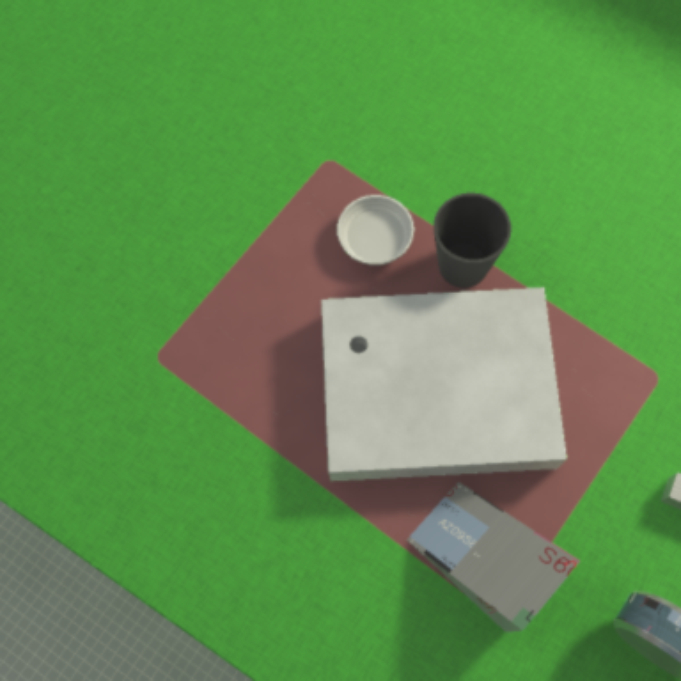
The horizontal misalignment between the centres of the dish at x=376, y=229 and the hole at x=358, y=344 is 5.0 inches.
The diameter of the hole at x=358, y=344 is 0.7 inches.
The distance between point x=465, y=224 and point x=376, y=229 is 3.6 inches.
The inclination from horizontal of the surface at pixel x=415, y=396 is 0°.
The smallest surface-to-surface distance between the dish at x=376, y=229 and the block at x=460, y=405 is 1.7 inches.
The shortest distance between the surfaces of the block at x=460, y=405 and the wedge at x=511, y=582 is 0.3 inches.
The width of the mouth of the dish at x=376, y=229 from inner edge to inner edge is 2.8 inches.
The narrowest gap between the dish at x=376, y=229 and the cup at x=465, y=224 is 1.1 inches.
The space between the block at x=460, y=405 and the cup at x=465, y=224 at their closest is 0.6 inches.
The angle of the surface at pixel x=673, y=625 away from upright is 72°.
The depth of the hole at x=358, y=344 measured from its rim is 0.8 inches.
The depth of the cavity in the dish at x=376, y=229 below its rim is 0.6 inches.
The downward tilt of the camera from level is 70°.
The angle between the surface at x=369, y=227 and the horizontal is 0°.
